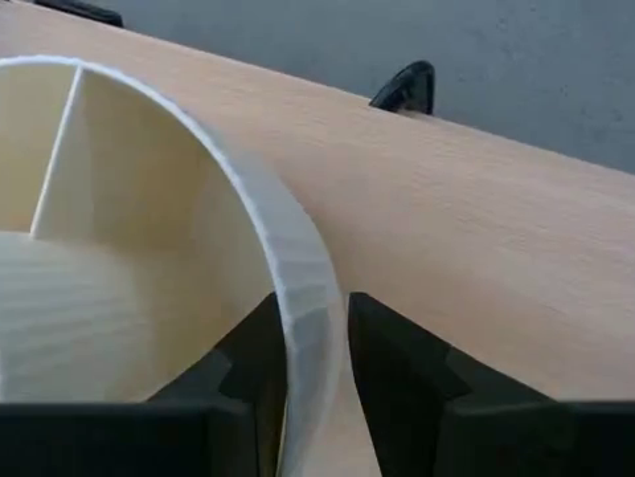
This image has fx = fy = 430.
please estimate depth for the surface at (319,146)
[cm] Answer: 19.2
quick q: the surface at (544,379) under 10 centimeters from the cam? True or false? Answer: False
What's the spatial distance between the surface at (544,379) and the surface at (502,452), in cm? Answer: 13.4
How far is it from the surface at (512,273) over to the surface at (457,266), in cm? Answer: 2.0
Tell me how far into the scene the surface at (512,273) sits, measured from the camera. [cm] Answer: 17.0
Is it the surface at (468,277) or the surface at (502,452) that's farther from the camera? Answer: surface at (468,277)
